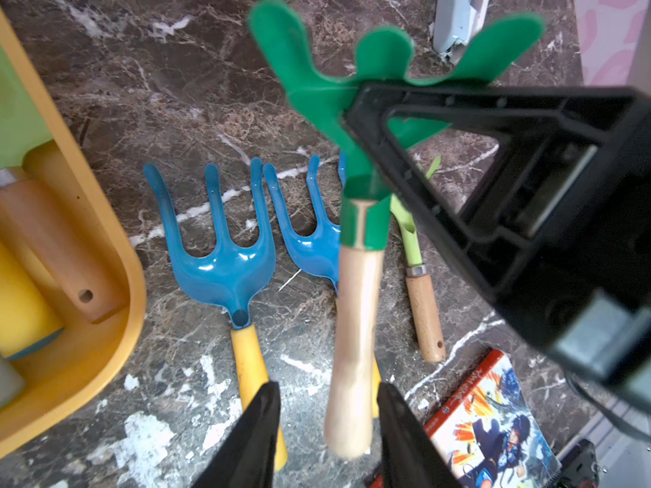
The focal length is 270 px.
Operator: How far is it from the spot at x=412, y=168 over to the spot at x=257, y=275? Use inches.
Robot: 6 in.
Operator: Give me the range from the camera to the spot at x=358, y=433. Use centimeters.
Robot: 11 cm.
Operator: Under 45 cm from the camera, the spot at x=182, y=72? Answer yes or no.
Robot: Yes.
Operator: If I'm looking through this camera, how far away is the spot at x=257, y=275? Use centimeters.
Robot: 20 cm.
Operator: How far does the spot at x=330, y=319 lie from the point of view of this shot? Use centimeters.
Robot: 24 cm.
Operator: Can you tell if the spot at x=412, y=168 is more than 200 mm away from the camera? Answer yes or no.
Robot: No.
